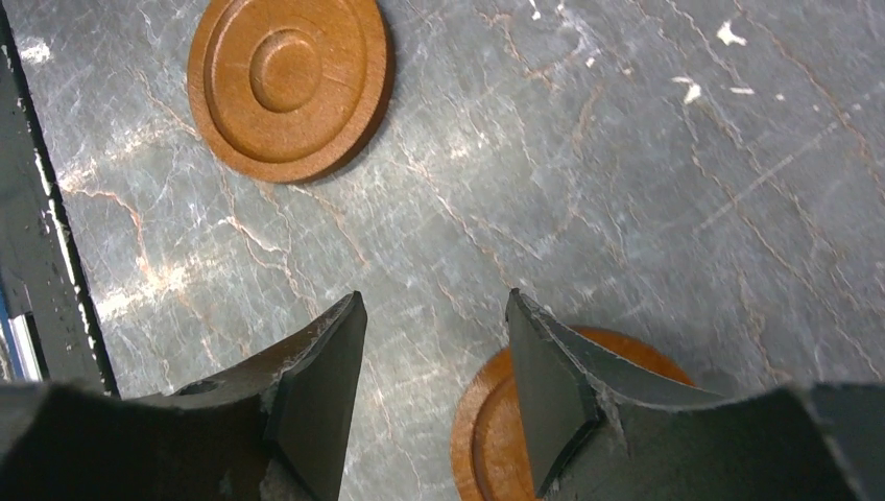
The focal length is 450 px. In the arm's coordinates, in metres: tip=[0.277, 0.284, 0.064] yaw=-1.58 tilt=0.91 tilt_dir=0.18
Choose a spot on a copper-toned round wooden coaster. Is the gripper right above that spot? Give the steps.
Copper-toned round wooden coaster: pixel (290, 65)
Where the gripper would land: (466, 289)
Gap right in the picture ≈ -0.087 m
Gap up in the picture ≈ 0.108 m
Picture right, in the arm's axes = (cos(yaw), sin(yaw)) = (cos(-1.58), sin(-1.58)) = (-0.009, -1.000)
Picture up, in the arm's axes = (-sin(yaw), cos(yaw)) = (1.000, -0.009)
Move = gap right × picture right + gap up × picture up = -0.087 × (-0.009, -1.000) + 0.108 × (1.000, -0.009) = (0.109, 0.086) m
Goal = tip + move = (0.277, 0.284) + (0.109, 0.086) = (0.386, 0.370) m
Length of the move = √(0.109² + 0.086²) = 0.139 m
Lined up (within 0.02 m)? 0.139 ≥ 0.02, so no
